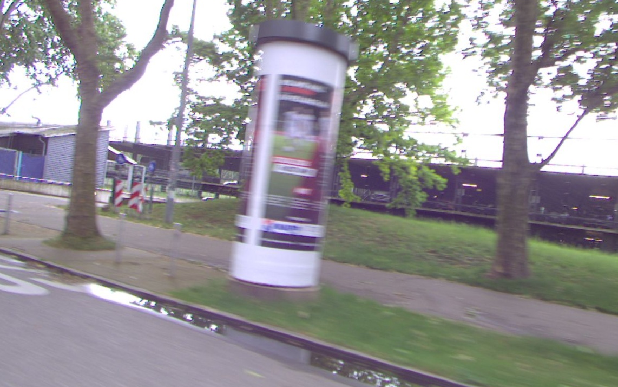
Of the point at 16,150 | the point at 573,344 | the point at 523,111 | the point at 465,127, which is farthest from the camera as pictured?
the point at 16,150

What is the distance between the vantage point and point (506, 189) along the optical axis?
13063 millimetres

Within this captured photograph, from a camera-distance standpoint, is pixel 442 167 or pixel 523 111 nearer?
pixel 523 111

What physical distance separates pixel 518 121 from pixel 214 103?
66.8ft

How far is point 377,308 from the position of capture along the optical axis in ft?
27.7

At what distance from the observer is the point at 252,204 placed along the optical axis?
8.29 meters

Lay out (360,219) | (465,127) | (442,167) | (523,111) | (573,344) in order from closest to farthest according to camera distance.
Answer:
1. (573,344)
2. (523,111)
3. (360,219)
4. (465,127)
5. (442,167)

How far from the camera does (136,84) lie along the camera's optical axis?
1218 cm

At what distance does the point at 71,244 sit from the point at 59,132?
30579mm

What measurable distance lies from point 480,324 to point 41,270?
290 inches

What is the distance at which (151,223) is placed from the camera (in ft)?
65.8

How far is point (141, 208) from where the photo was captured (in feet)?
71.5

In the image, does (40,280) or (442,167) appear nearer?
(40,280)

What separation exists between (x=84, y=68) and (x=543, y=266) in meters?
12.9

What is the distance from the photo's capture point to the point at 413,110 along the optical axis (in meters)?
23.5

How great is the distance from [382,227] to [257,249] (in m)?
12.8

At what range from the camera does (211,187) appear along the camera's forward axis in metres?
51.3

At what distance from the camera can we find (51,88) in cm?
4116

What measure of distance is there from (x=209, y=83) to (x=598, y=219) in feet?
75.9

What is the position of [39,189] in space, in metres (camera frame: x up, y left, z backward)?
(0.19, 16.18, -34.22)

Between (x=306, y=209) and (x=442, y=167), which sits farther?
(x=442, y=167)

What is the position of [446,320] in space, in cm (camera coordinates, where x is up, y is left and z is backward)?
(-190, -214, -806)

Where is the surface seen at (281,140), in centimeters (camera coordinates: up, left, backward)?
(77, 40, -820)
